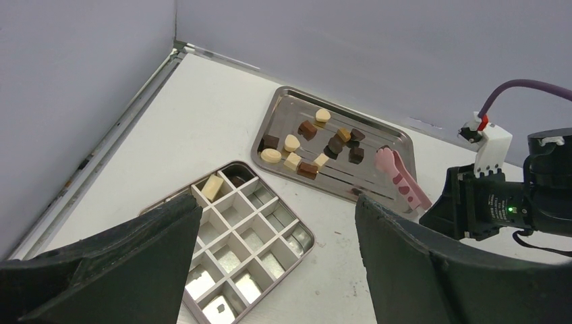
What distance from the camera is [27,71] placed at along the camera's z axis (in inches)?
13.07

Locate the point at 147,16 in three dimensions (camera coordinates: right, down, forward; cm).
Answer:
(-26.0, -28.3, 54.8)

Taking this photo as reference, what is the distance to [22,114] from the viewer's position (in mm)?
344

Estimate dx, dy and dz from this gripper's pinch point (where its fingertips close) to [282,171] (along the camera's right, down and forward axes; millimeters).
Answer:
(3, -7, 389)

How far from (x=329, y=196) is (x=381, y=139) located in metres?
0.239

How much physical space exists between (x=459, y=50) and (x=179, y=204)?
70.7 cm

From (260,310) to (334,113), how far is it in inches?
18.56

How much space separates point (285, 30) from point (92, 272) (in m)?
0.673

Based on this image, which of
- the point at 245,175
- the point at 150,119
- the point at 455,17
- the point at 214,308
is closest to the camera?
the point at 214,308

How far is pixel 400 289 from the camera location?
0.090 m

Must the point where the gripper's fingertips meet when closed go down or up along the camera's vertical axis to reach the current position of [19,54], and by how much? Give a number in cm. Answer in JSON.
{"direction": "up", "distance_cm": 13.9}

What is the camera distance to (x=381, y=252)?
4.25 inches

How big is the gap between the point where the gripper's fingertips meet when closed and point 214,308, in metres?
0.277

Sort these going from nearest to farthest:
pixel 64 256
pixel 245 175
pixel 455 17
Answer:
pixel 64 256 < pixel 245 175 < pixel 455 17

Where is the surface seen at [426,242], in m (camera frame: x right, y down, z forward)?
(0.041, 0.022, 0.084)

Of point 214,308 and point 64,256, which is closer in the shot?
point 64,256

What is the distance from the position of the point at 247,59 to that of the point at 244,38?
5.2 cm

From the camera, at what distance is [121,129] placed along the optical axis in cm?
53.4

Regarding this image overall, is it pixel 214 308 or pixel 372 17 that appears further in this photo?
pixel 372 17

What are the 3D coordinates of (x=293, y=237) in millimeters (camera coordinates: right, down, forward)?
(13, 109, 442)

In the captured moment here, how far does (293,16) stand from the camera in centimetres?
62.9

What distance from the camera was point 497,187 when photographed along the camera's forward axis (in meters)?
0.359

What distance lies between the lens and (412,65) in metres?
0.667

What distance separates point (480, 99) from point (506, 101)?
0.058 m

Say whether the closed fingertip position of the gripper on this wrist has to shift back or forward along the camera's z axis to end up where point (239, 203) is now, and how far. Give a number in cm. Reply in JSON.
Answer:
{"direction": "forward", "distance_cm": 28.8}

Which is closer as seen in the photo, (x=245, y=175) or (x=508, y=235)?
(x=245, y=175)

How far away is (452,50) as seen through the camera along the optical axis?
628 mm
